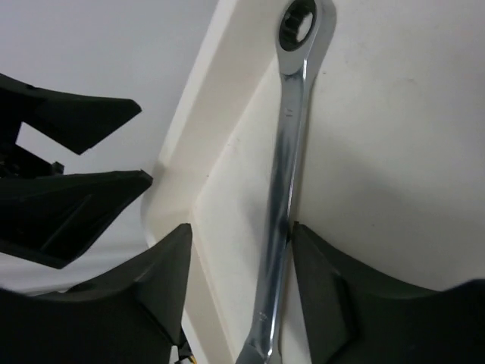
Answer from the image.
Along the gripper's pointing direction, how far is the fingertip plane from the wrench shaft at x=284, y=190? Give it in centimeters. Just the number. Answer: 2.2
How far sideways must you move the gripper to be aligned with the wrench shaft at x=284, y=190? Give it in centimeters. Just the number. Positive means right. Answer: 2.3
